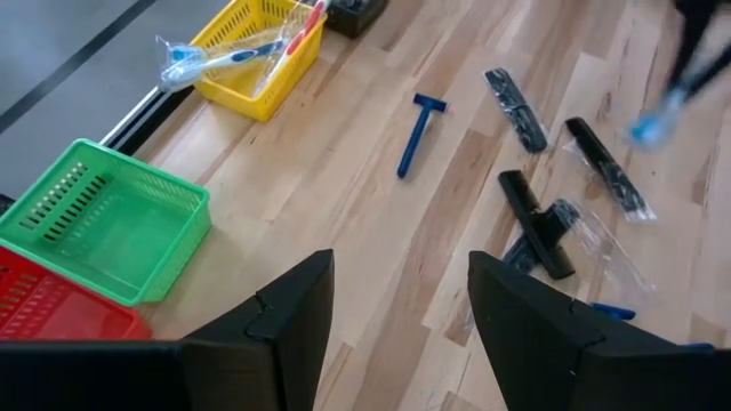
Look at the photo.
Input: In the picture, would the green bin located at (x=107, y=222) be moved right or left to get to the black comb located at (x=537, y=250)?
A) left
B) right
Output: B
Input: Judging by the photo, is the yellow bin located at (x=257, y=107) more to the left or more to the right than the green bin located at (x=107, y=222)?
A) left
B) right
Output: B
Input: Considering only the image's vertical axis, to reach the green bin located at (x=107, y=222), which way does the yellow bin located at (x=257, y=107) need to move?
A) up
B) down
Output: B
